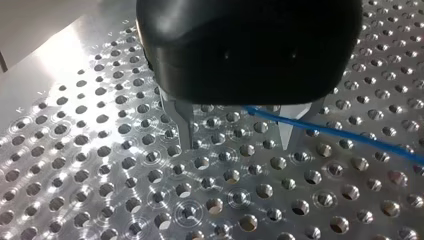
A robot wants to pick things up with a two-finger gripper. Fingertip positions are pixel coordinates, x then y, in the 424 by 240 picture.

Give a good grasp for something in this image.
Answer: [[294, 108], [336, 171]]

